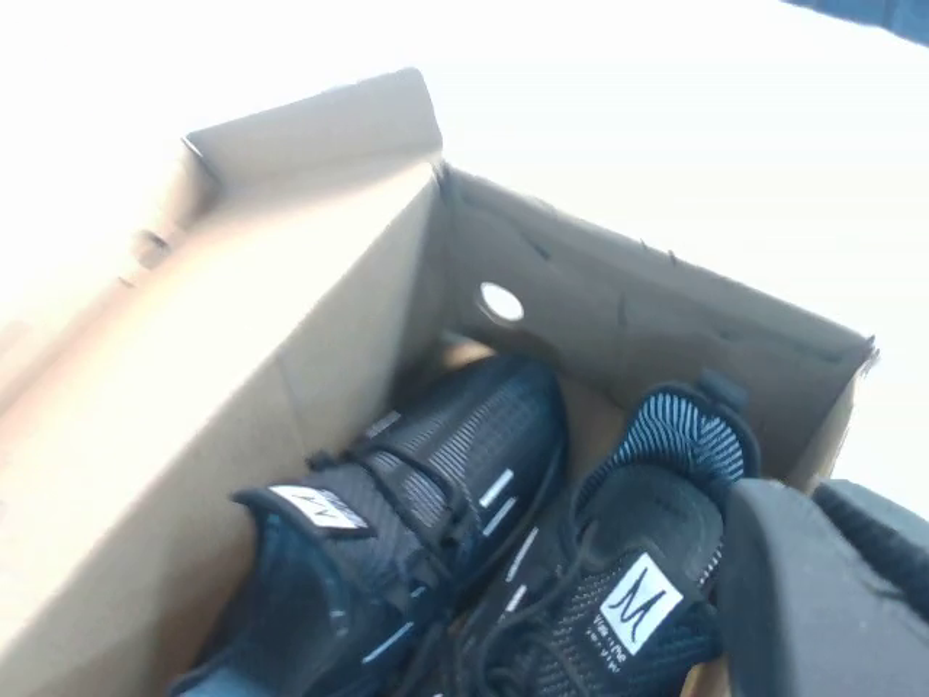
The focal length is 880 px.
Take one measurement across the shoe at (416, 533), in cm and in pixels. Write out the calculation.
Actual size ≈ 19.1 cm
Endpoints: (205, 652), (565, 451)
Size in the image = √((565 − 205)² + (652 − 451)²) = 412 px
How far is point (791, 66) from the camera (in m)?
0.658
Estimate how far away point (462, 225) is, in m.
0.437
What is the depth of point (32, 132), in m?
0.439
